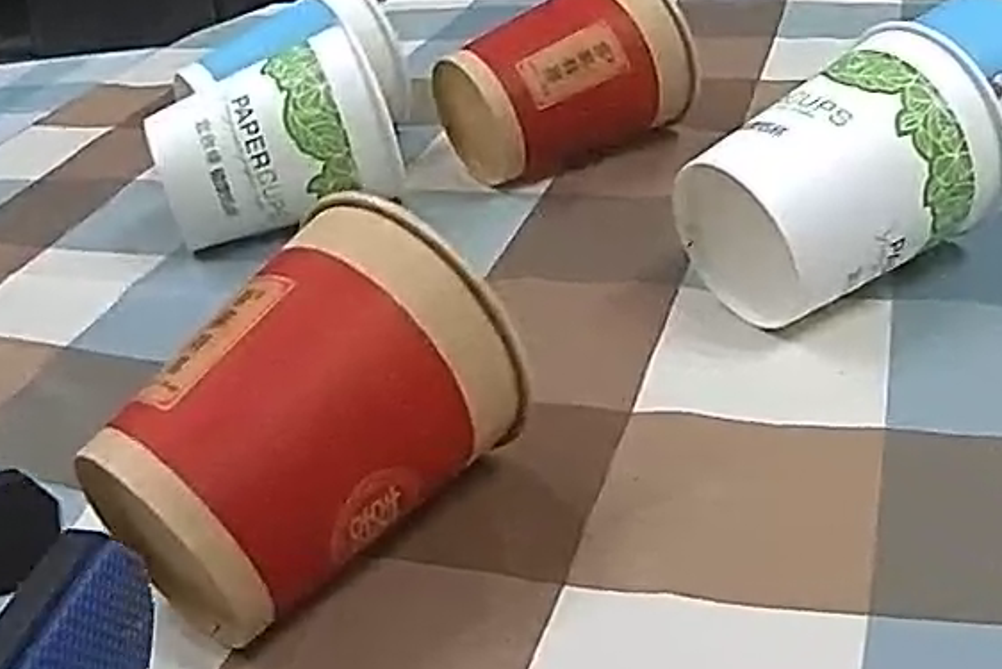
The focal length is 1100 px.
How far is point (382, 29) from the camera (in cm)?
45.8
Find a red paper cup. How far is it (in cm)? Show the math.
Location: (348, 386)
Edges: (209, 323), (403, 517)
Span in pixels = sqrt((403 - 209)^2 + (517 - 323)^2) = 274 px
Physical span: about 6.2 cm
Depth = focal length * physical span / span in pixels = 1100 * 6.2 / 274 = 24.9 cm
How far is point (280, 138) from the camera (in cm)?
39.8
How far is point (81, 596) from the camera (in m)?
0.10
